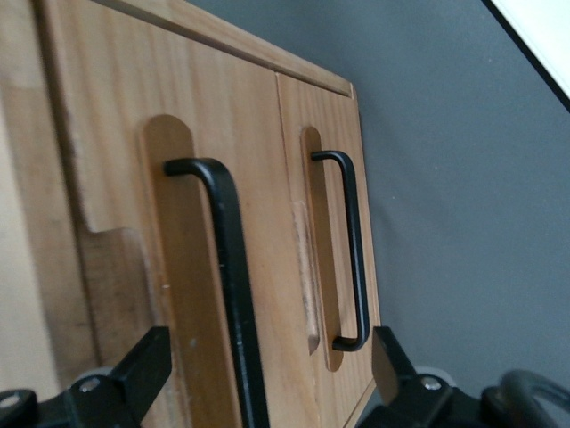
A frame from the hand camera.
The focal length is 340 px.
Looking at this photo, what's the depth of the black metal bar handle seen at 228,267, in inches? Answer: roughly 5.5 inches
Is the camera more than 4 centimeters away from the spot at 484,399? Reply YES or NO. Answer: YES
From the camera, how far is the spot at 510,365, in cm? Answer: roughly 34.1 centimeters
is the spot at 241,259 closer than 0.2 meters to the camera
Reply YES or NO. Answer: YES
